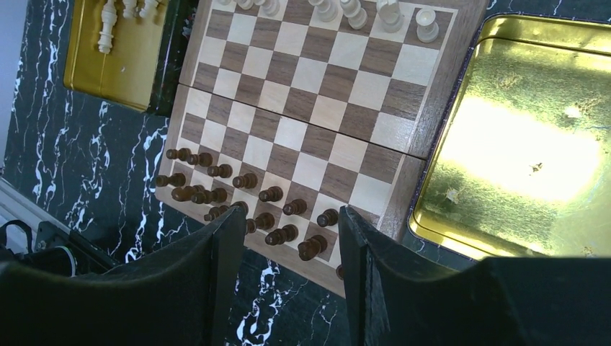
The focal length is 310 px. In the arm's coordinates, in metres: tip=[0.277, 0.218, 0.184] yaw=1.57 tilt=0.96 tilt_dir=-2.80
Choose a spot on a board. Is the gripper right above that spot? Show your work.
Board: at (304, 115)
Going straight down, the gripper lands at: (365, 197)
Error right in the picture ≈ -0.057 m
Error up in the picture ≈ 0.077 m
Picture right, in the arm's axes = (cos(yaw), sin(yaw)) = (cos(1.57), sin(1.57)) = (0.001, 1.000)
Picture up, in the arm's axes = (-sin(yaw), cos(yaw)) = (-1.000, 0.001)
Move = error right × picture right + error up × picture up = -0.057 × (0.001, 1.000) + 0.077 × (-1.000, 0.001) = (-0.077, -0.057) m
New position = tip + move = (0.277, 0.218) + (-0.077, -0.057) = (0.200, 0.161) m
Length of the move = √((-0.077)² + (-0.057)²) = 0.096 m
Lined up (within 0.02 m)? 0.096 ≥ 0.02, so no
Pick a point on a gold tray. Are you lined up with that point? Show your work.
Gold tray: at (514, 198)
Going straight down, the gripper lands at: (365, 197)
Error right in the picture ≈ 0.117 m
Error up in the picture ≈ 0.000 m
Picture right, in the arm's axes = (cos(yaw), sin(yaw)) = (cos(1.57), sin(1.57)) = (0.001, 1.000)
Picture up, in the arm's axes = (-sin(yaw), cos(yaw)) = (-1.000, 0.001)
Move = error right × picture right + error up × picture up = 0.117 × (0.001, 1.000) + 0.000 × (-1.000, 0.001) = (0.000, 0.117) m
New position = tip + move = (0.277, 0.218) + (0.000, 0.117) = (0.277, 0.335) m
Length of the move = √(0.000² + 0.117²) = 0.117 m
Lined up (within 0.02 m)? 0.117 ≥ 0.02, so no
